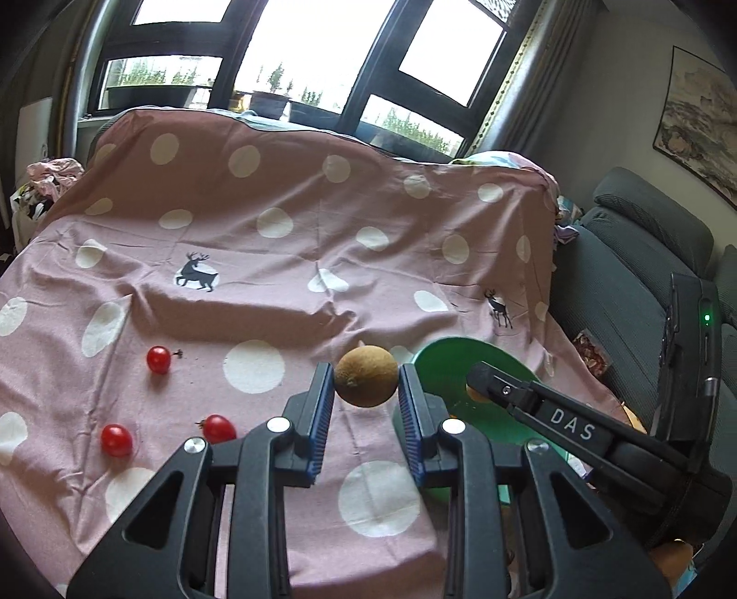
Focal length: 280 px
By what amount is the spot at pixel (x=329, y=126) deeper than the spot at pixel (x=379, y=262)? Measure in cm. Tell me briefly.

The extra depth of the spot at pixel (x=329, y=126) over the spot at pixel (x=379, y=262) is 52.9cm.

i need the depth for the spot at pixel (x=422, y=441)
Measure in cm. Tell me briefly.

The distance between the lens and the spot at pixel (x=422, y=441) is 7.4cm.

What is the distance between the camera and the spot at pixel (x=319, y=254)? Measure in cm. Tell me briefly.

The estimated depth of the spot at pixel (x=319, y=254) from the camera is 47.4cm.

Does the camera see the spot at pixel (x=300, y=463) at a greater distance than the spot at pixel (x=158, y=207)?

No

